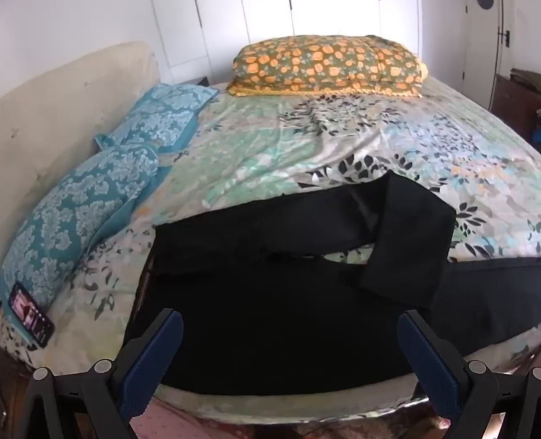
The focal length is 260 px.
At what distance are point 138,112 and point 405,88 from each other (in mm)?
1280

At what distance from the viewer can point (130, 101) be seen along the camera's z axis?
3.739 ft

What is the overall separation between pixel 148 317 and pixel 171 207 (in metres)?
0.333

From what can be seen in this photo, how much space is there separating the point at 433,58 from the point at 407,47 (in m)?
0.675

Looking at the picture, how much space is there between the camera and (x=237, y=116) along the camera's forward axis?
1070 mm

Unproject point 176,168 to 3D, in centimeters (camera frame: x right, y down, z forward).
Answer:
(-31.3, -17.1, 80.3)

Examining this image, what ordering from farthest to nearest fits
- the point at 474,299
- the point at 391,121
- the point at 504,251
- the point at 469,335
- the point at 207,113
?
the point at 207,113
the point at 391,121
the point at 504,251
the point at 474,299
the point at 469,335

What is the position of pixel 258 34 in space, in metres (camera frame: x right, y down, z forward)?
(-0.139, -1.643, 1.846)

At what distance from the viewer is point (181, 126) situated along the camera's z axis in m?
0.997

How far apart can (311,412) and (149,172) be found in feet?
2.574

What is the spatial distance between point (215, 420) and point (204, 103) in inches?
52.45

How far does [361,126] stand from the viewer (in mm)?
805

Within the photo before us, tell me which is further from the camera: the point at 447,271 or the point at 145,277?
the point at 145,277

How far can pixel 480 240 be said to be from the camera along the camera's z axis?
38.7cm

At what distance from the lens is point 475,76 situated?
75.28 inches

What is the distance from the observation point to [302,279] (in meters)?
0.401

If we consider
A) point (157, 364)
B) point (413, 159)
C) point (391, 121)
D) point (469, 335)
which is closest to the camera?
point (157, 364)

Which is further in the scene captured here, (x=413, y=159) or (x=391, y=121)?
(x=391, y=121)

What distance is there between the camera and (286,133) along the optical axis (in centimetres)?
85.0

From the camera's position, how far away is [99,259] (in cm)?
54.8

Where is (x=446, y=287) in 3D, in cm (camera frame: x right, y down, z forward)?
(28.1, 10.6, 33.0)

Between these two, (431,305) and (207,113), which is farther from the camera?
(207,113)

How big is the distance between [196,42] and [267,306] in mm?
2420
